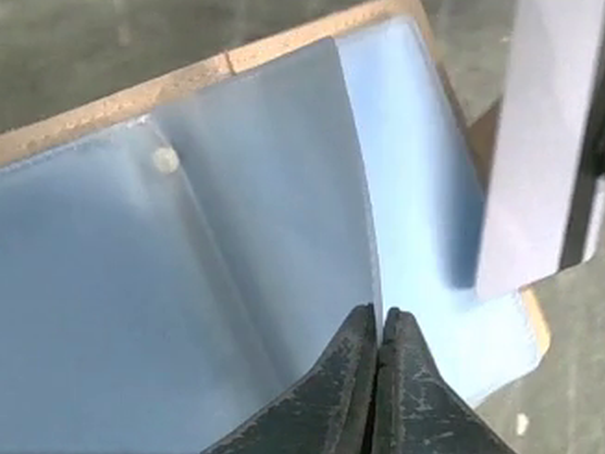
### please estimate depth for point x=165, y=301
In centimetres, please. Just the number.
18.3

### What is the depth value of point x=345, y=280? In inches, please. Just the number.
7.2

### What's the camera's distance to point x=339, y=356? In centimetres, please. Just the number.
11.4

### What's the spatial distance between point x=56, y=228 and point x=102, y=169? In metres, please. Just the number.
0.016

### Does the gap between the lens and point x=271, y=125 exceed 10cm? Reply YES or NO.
YES

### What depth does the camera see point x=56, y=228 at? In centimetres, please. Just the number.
17.6

